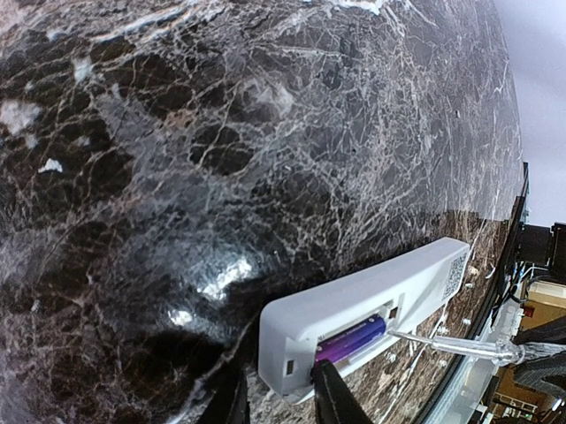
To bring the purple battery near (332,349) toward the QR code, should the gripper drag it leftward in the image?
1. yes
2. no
2

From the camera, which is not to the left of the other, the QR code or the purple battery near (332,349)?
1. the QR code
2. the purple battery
1

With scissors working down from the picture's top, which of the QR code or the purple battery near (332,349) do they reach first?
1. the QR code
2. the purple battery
1

